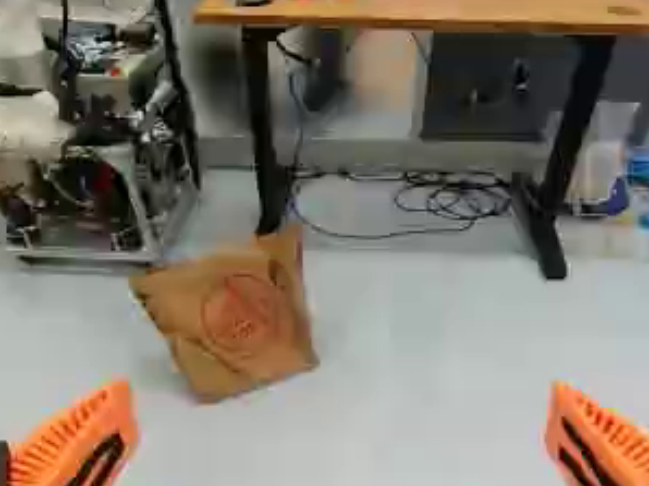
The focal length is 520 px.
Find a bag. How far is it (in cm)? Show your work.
Location: (229, 317)
Edges: (167, 340), (304, 297)
Size in the image = √((304 − 167)² + (340 − 297)²) = 144 px
True size ≈ 30.3 cm
Depth = focal length × true size / size in the image = 520 × 30.3 / 144 = 109.4 cm
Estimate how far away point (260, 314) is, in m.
1.167
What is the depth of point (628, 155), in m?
1.824
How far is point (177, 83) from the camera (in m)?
1.548
